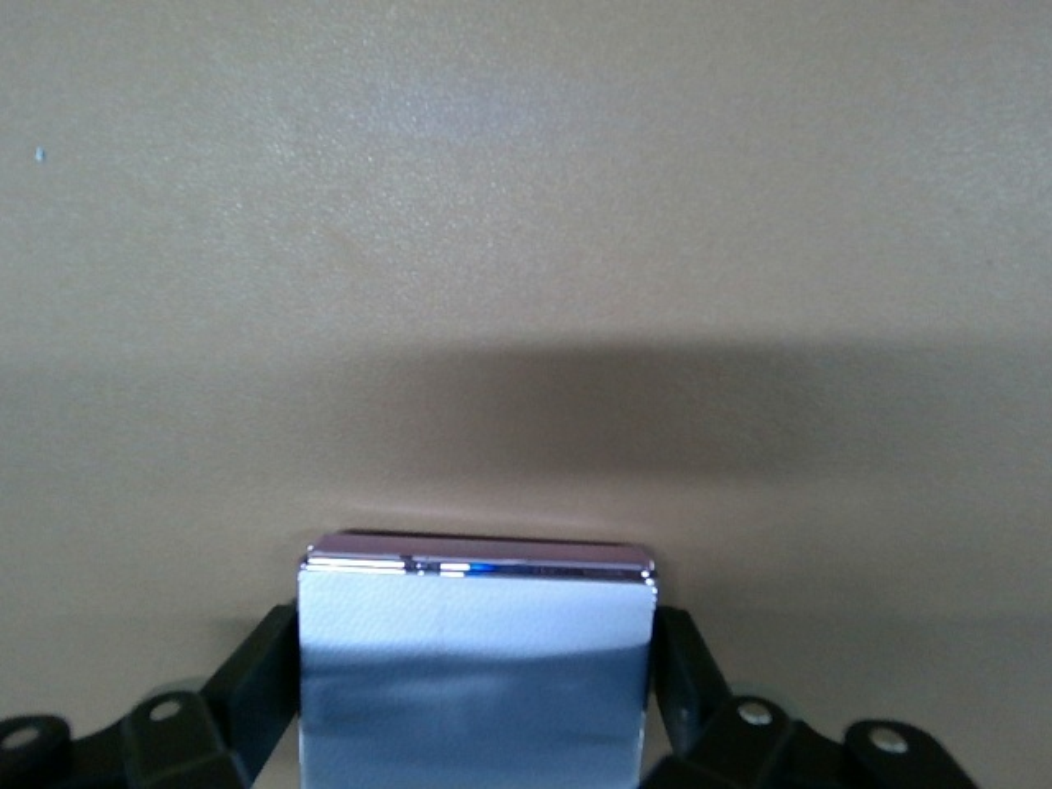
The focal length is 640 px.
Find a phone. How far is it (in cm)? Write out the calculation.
Location: (469, 661)
Edge pixels: (301, 660), (646, 660)
Span in the image = 646 - 301 = 345 px
Actual span ≈ 7.1 cm
Distance = focal length · actual span / span in the image = 640 · 7.1 / 345 = 13.2 cm
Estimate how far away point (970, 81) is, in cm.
12.7
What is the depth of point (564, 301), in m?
0.137
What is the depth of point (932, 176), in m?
0.130
